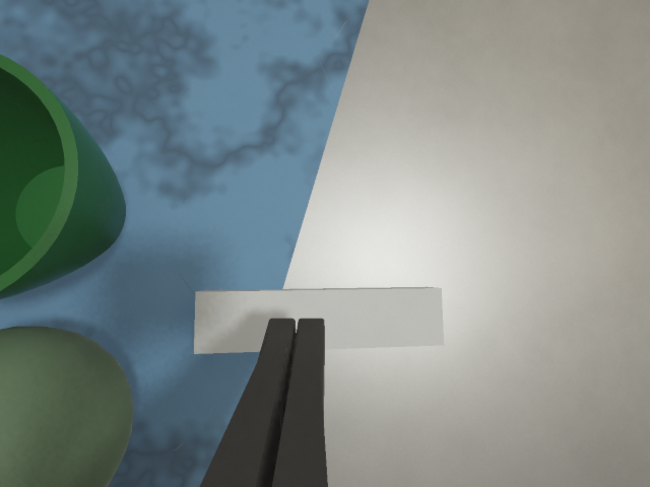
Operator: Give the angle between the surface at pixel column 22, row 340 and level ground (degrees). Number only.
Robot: 77
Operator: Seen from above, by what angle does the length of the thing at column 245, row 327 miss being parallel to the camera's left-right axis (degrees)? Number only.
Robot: 1
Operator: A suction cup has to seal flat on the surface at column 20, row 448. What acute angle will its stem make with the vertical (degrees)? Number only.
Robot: 49
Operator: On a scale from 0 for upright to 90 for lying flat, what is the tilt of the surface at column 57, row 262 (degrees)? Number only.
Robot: 8
